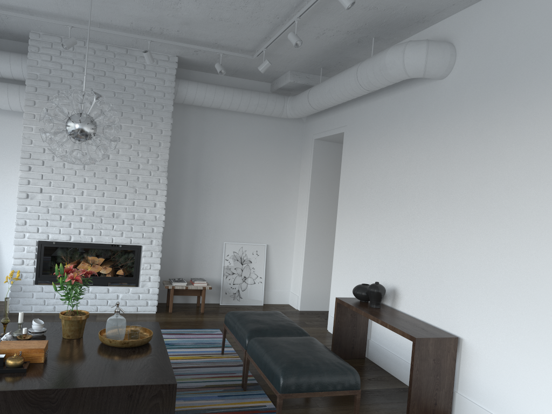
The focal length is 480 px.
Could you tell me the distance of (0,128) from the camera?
588 cm

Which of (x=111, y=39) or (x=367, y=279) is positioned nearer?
(x=367, y=279)

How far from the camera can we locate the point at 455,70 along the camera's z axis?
3958mm

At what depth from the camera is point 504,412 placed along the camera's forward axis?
10.6ft

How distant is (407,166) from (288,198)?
280cm

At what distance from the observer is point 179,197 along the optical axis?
21.6 feet

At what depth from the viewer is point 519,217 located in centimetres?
322

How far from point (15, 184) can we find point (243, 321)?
3.68 metres

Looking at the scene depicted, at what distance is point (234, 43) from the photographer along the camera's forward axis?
17.4 ft

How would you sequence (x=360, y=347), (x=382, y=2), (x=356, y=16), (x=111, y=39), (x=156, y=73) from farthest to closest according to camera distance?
1. (x=156, y=73)
2. (x=111, y=39)
3. (x=360, y=347)
4. (x=356, y=16)
5. (x=382, y=2)

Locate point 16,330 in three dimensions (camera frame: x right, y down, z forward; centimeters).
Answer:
(-188, 90, 347)

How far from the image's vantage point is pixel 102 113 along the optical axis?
339 cm

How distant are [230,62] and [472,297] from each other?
4071 mm

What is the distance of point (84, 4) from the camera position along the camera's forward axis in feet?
14.8

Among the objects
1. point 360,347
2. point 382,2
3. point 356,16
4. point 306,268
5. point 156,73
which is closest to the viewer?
point 382,2

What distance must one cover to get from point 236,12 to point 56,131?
2.04m

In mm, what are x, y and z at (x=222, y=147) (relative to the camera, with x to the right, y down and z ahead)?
(-751, -835, 6759)

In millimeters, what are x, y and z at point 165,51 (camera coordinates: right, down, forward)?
(-1344, -1887, 5800)

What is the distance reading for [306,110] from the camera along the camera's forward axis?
241 inches

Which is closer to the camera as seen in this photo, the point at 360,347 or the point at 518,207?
the point at 518,207

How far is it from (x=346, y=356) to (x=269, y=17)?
3.37 m

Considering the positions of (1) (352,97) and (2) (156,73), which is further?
(2) (156,73)

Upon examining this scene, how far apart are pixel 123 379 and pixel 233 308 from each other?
3.82 metres
